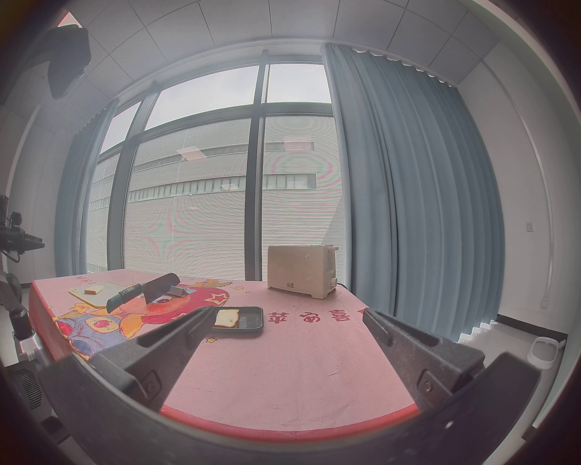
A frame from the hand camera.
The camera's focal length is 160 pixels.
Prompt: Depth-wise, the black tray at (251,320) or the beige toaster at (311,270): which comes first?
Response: the black tray

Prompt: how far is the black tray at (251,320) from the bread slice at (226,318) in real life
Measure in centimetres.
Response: 5.2 centimetres

